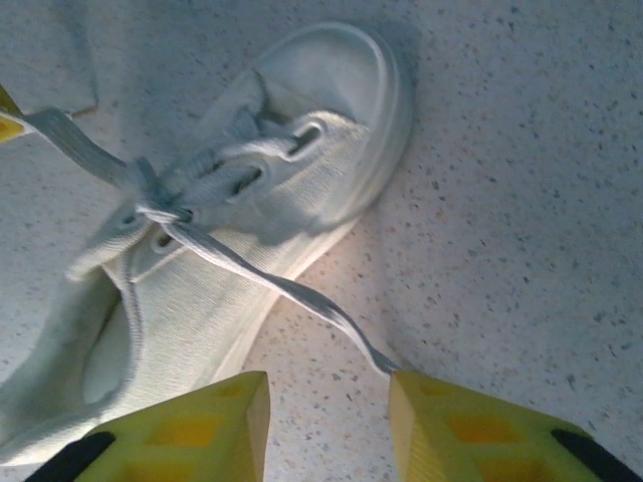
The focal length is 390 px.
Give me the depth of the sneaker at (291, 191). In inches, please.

6.7 in

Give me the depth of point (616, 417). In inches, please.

6.8 in

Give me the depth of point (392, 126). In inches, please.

7.2 in

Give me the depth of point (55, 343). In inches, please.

6.6 in

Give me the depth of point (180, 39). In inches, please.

10.4 in

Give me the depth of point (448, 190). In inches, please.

8.1 in

